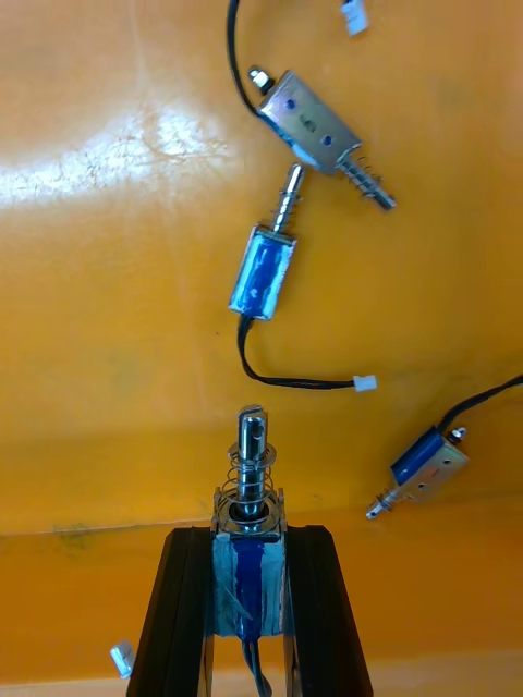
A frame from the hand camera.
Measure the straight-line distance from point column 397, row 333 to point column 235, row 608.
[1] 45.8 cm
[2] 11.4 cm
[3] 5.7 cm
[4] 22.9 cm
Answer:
[2] 11.4 cm
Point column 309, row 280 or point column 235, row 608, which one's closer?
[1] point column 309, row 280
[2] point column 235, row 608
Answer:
[2] point column 235, row 608
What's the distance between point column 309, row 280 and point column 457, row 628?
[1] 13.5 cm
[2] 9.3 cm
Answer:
[1] 13.5 cm
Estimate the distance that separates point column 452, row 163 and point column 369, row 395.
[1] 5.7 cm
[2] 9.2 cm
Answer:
[2] 9.2 cm
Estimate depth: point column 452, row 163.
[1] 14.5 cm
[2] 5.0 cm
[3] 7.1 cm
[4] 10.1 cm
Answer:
[1] 14.5 cm
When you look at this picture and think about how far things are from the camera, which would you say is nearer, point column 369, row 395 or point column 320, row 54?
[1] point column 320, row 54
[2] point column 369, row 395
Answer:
[1] point column 320, row 54
